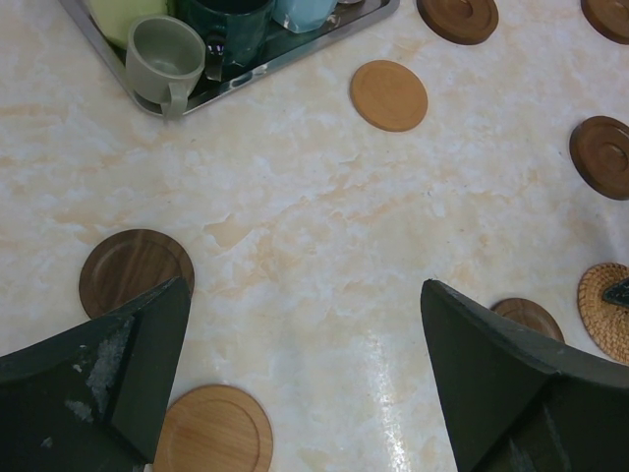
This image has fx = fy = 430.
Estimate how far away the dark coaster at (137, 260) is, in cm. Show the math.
Actual size ≈ 8.7 cm
Edge pixels: (79, 282), (188, 254)
Apparent size = √((188 - 79)² + (282 - 254)²) = 113 px
Depth = focal length · actual size / apparent size = 430 · 8.7 / 113 = 33.1 cm
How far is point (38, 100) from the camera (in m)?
0.384
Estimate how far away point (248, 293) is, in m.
0.369
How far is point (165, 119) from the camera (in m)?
0.405
